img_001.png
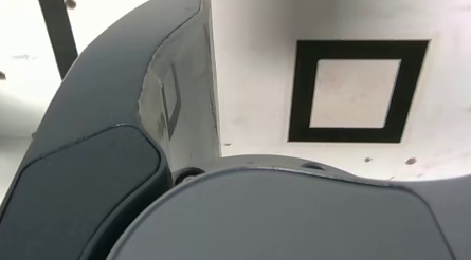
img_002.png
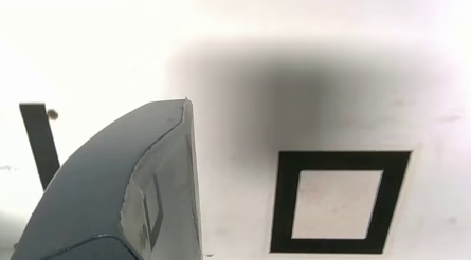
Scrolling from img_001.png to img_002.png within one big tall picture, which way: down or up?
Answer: up
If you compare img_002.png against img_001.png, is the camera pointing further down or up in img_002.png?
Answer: up
